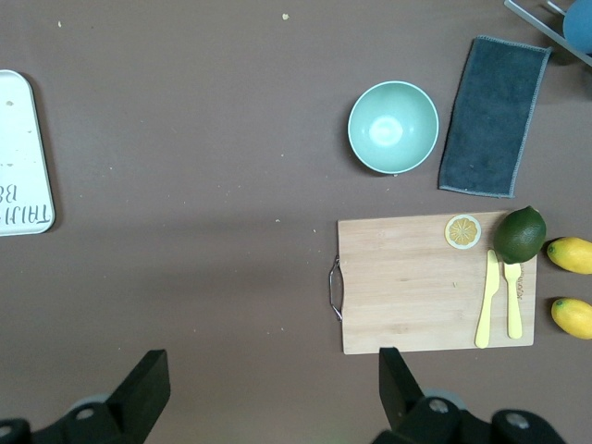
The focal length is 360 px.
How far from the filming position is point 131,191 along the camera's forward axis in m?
0.601

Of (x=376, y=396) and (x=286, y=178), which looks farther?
(x=376, y=396)

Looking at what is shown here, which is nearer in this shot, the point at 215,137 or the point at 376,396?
the point at 215,137

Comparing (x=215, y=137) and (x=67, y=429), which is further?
(x=215, y=137)

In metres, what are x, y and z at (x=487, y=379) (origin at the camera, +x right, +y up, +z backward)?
(0.340, -0.280, -0.636)

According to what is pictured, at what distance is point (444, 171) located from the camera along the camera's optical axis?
0.584 meters

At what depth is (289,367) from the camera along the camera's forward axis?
644 millimetres

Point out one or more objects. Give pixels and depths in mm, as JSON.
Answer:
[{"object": "cutting board", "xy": [429, 282], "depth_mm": 604}]

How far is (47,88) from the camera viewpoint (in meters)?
0.580

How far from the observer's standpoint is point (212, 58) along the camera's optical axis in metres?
0.566

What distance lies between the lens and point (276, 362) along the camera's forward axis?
2.109 feet

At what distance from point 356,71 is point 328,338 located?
45.1 centimetres

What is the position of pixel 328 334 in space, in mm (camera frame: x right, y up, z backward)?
(54, -196, -632)

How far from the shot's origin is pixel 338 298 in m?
0.620

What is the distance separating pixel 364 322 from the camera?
0.617 meters

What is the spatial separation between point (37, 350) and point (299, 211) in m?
0.542

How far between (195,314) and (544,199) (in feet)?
2.060

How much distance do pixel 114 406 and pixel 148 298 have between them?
22.08 inches
